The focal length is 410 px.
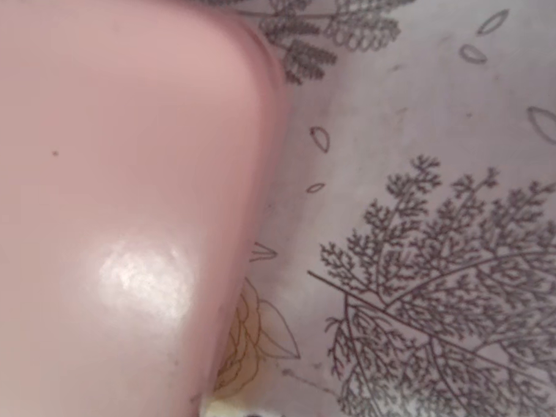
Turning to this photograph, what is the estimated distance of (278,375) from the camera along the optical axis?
0.105m

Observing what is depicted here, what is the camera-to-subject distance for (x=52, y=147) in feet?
0.223

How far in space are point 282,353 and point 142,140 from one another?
6.3 centimetres

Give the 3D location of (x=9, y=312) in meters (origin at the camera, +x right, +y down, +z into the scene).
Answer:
(-0.054, 0.020, 0.076)

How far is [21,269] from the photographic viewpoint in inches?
2.90

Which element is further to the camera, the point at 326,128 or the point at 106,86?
the point at 326,128

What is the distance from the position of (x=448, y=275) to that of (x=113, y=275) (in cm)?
7.1

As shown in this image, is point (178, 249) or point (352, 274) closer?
point (178, 249)

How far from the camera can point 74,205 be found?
70 mm

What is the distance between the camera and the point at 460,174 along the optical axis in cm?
9.0

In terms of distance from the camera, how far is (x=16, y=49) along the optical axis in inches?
2.56

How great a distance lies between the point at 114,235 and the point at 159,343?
20 mm

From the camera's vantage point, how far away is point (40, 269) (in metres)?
0.073

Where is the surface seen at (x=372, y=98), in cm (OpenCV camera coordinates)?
(1.9, -2.1, 8.8)

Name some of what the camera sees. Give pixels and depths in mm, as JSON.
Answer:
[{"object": "pink case", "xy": [43, 233], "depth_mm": 72}]

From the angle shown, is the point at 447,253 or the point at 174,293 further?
the point at 447,253

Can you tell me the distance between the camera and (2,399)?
0.081 m
